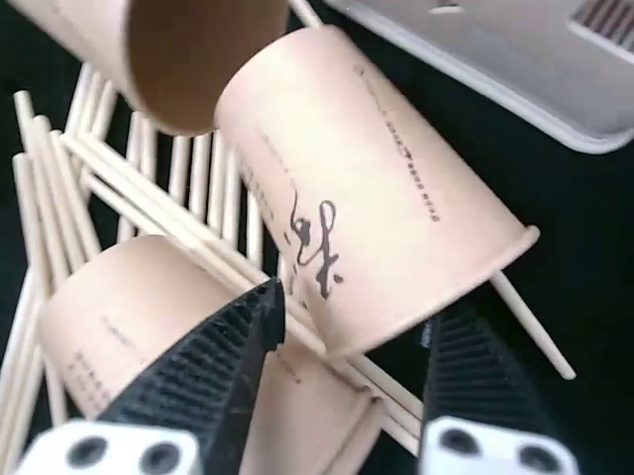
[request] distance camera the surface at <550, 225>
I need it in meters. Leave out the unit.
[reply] 0.178
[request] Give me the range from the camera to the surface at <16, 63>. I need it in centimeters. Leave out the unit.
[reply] 19.6
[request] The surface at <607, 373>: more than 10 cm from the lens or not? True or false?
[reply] True
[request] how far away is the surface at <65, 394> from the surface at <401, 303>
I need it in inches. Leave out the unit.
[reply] 6.0
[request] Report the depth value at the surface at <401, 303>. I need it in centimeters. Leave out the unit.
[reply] 11.5
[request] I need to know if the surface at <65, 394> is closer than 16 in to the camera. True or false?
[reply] True
